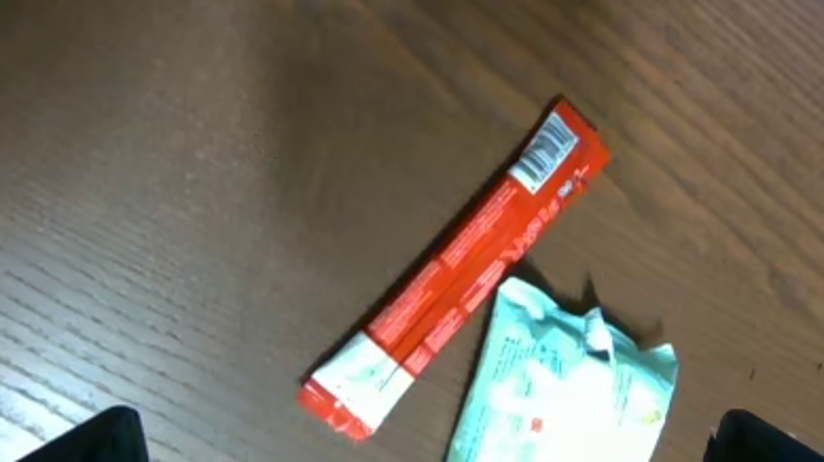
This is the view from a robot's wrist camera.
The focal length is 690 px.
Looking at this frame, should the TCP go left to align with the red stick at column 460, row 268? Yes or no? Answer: no
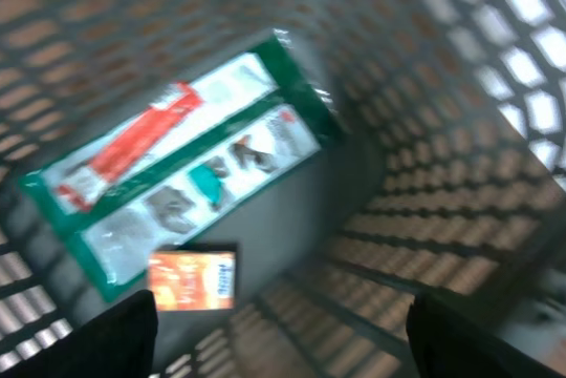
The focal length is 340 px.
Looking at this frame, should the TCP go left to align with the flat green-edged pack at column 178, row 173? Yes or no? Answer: yes
